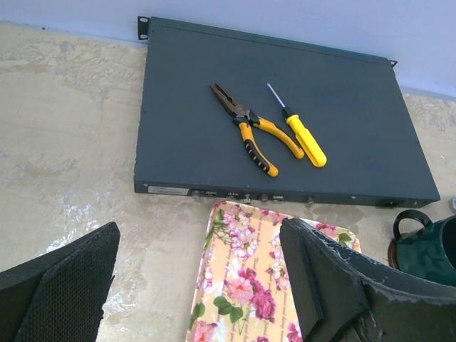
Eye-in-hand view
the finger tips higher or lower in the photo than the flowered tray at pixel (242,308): higher
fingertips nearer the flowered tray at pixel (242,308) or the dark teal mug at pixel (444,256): flowered tray
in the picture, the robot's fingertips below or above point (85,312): above
